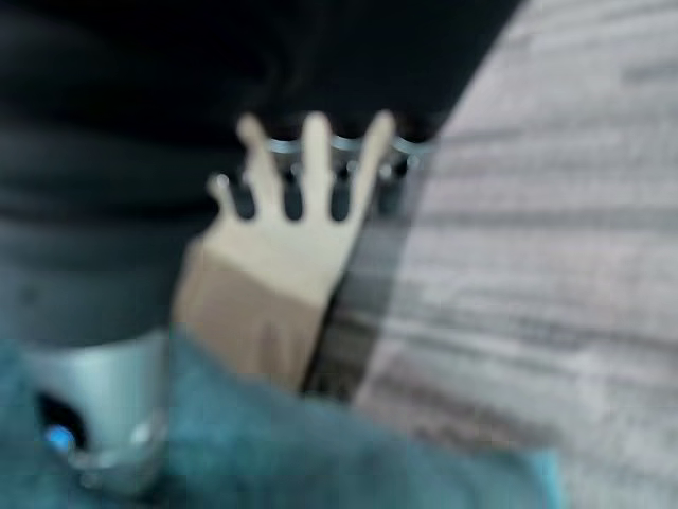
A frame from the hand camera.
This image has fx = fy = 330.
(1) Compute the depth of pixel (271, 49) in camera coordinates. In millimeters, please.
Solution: Its depth is about 55 mm.
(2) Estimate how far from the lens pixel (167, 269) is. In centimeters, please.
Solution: Around 7.9 cm.
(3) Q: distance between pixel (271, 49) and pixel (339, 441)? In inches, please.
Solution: About 5.2 in.
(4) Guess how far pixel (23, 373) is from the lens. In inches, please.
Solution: That's 4.2 in.
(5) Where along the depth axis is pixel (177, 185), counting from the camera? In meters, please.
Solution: Maybe 0.067 m.
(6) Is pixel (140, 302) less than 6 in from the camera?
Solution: yes
